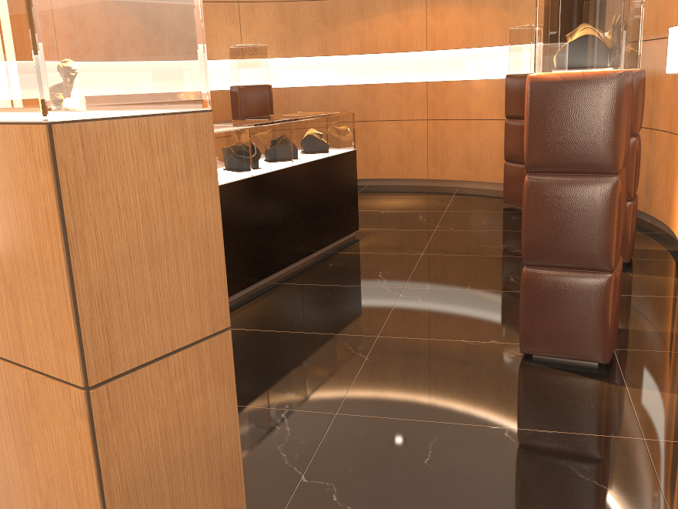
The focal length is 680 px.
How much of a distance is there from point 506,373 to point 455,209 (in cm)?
456

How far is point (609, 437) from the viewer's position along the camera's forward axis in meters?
2.88

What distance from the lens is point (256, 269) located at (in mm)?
5134

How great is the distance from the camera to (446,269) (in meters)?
5.48

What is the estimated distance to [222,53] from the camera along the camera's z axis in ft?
30.6

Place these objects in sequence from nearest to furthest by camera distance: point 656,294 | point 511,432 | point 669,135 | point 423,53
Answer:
1. point 511,432
2. point 656,294
3. point 669,135
4. point 423,53

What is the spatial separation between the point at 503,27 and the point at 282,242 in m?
4.86

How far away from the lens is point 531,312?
360 cm

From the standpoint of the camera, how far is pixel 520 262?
559 centimetres

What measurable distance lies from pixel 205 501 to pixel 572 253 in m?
2.41

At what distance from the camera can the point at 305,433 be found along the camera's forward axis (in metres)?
3.01

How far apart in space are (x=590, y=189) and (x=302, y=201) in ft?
9.35

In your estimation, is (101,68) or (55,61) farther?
(101,68)

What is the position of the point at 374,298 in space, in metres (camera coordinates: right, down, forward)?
(0.25, 0.31, 4.84)

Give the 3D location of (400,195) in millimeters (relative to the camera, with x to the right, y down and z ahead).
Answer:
(821, -790, 9093)

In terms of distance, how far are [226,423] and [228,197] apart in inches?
126

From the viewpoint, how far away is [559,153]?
334cm

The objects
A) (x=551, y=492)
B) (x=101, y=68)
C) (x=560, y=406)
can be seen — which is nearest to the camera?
(x=101, y=68)

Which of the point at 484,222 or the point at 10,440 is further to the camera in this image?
the point at 484,222

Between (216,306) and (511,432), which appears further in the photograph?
(511,432)

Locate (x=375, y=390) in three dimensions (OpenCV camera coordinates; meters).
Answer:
(0.18, 0.68, 3.40)

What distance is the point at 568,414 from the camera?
3.08 m

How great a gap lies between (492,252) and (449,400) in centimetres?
289
